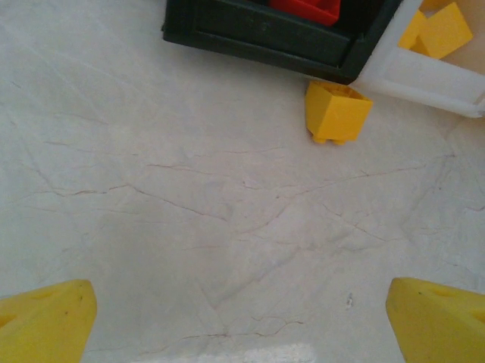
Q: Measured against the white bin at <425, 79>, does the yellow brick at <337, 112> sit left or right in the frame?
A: left
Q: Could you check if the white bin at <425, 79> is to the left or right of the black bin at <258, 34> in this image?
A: right
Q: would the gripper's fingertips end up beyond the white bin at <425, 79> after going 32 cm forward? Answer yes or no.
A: yes
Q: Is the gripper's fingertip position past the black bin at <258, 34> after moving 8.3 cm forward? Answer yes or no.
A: no
